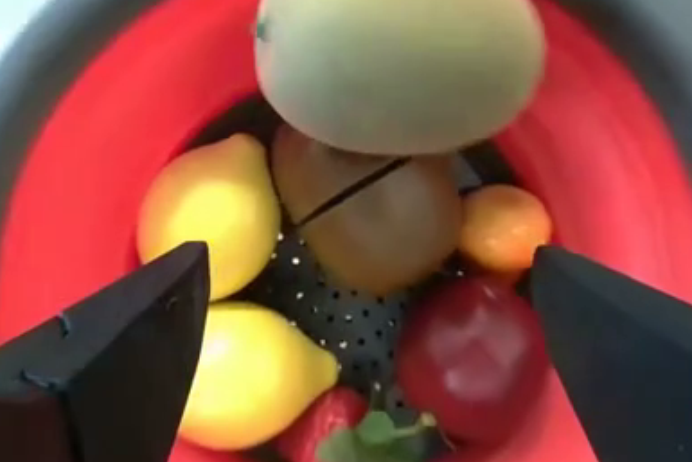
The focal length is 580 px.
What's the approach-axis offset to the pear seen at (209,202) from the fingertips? about 58 millimetres
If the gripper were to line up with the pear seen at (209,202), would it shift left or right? left
